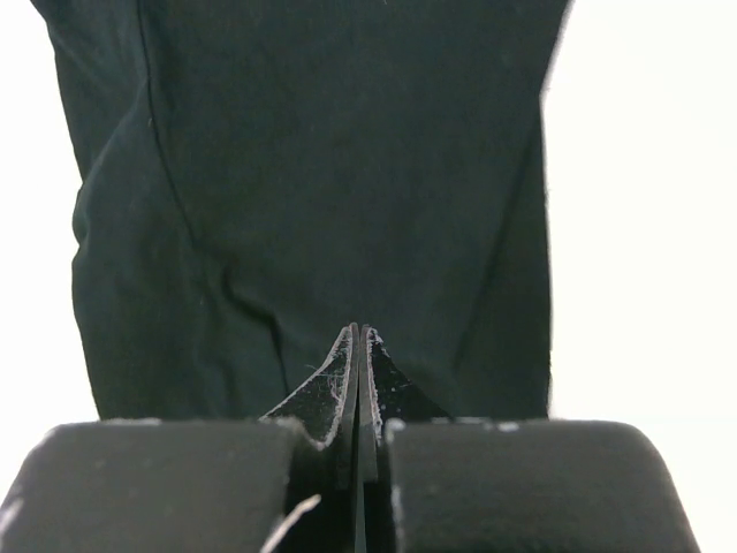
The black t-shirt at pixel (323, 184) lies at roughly 22.6 cm from the camera.
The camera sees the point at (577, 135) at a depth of 19.2 cm.
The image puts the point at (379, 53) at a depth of 21.2 cm.
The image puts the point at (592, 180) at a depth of 19.2 cm.
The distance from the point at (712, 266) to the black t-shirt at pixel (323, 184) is 17.3 cm.
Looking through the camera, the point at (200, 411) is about 25.7 cm away.
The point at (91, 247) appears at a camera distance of 27.0 cm.
